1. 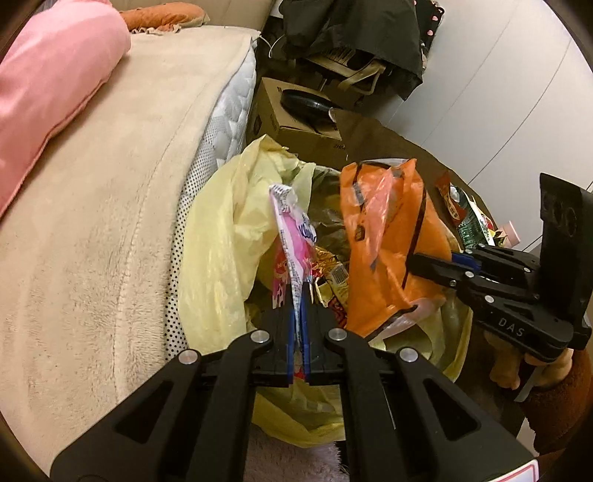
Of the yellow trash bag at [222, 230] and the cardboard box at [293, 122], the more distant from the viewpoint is the cardboard box.
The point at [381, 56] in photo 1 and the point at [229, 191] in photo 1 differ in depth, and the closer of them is the point at [229, 191] in photo 1.
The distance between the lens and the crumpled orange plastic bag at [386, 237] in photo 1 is 13.5 cm.
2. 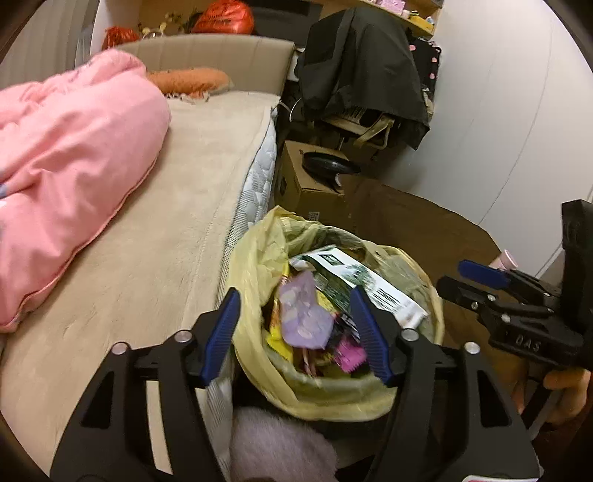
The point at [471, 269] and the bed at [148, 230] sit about 34.3 cm from each other.
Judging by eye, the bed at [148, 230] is 21.5 cm from the camera.
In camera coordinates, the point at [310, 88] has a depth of 88.9 cm.
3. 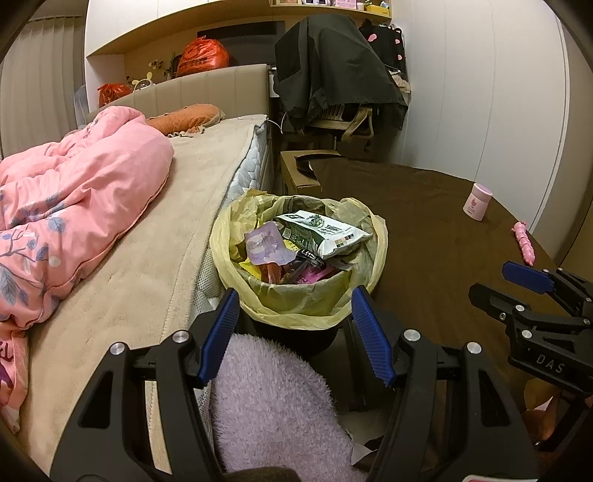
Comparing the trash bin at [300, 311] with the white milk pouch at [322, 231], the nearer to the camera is the trash bin.
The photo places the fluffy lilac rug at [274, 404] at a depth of 18.9 cm.
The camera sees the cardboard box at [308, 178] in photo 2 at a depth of 82.1 cm.
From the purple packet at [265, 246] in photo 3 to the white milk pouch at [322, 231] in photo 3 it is 8.2 cm.
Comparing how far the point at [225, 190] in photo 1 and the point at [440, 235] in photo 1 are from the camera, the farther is the point at [440, 235] in photo 1.
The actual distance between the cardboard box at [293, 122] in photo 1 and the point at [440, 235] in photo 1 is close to 62.9 cm.
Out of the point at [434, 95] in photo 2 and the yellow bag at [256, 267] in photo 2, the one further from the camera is the point at [434, 95] in photo 2.
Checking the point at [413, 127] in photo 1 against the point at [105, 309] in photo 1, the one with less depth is the point at [105, 309] in photo 1.
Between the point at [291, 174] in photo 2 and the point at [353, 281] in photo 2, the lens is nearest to the point at [353, 281] in photo 2.
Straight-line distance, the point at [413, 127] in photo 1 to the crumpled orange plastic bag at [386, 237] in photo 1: 131.8 cm.
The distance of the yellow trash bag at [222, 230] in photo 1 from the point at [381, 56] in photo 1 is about 99.1 cm.
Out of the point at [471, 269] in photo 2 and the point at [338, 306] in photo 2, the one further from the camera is the point at [338, 306] in photo 2.
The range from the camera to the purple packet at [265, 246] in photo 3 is 31.9 cm.
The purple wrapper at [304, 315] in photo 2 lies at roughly 22.2 cm from the camera.
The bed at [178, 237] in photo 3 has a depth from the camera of 30.0 cm.
